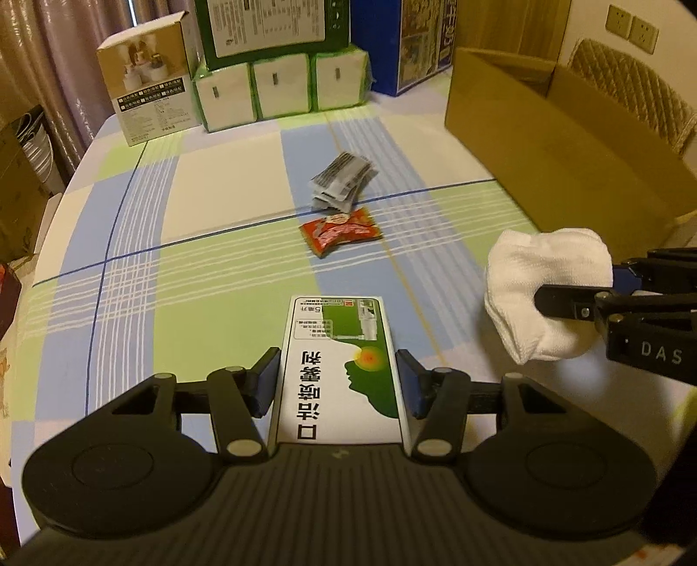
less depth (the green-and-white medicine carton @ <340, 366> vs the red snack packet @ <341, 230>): The green-and-white medicine carton
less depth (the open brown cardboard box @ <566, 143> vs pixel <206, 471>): Pixel <206, 471>
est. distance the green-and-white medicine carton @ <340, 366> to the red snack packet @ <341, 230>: 16.6 cm
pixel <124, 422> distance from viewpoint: 5.9 cm
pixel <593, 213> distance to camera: 22.3 cm
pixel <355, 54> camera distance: 38.7 cm
